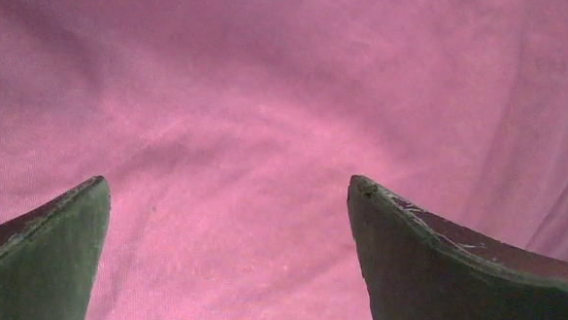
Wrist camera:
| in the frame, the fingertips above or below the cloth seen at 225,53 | below |
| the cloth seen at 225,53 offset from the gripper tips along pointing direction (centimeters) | 5.8 |
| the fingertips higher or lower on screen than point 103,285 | higher |
